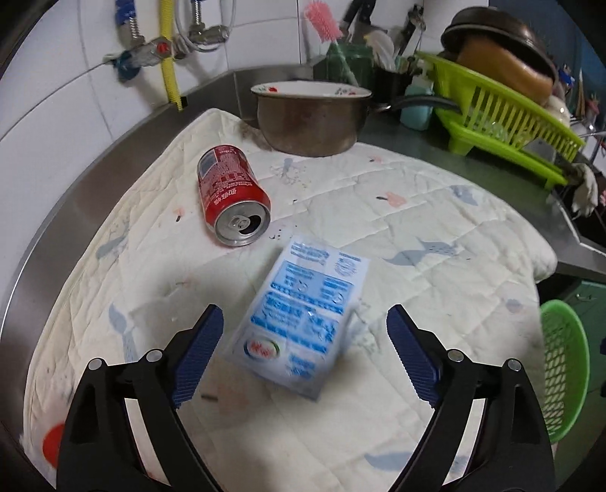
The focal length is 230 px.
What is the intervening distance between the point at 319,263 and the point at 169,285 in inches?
6.00

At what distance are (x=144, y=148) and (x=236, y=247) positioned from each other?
0.602 feet

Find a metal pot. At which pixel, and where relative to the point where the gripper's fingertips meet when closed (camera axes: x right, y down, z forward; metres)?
[311, 117], offset (0.008, -0.201, 0.144)

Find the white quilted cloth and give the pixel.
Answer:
(398,242)

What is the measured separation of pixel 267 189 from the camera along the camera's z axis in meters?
0.28

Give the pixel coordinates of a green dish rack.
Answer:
[504,117]

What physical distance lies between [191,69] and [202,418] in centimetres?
47.5

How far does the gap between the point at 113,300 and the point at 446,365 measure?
0.29m

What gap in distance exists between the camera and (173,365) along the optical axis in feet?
0.21

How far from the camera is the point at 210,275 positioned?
21.1 cm

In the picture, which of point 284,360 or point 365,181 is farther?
point 365,181

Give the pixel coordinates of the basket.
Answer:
(564, 363)

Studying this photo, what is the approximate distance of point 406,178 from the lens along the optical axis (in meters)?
0.29

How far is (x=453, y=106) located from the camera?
28.2cm

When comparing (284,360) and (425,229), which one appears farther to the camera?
(425,229)

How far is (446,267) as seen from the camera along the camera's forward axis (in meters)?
0.20

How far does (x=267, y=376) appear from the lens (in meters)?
0.12

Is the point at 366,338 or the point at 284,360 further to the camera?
the point at 366,338

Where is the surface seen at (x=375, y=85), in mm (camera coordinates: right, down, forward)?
(164, -373, 437)

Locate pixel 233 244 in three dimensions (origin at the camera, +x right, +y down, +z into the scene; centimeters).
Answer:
(-7.0, 0.0, 22.2)

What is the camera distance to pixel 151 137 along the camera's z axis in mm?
234

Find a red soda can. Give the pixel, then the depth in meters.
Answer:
(231, 195), 0.190 meters
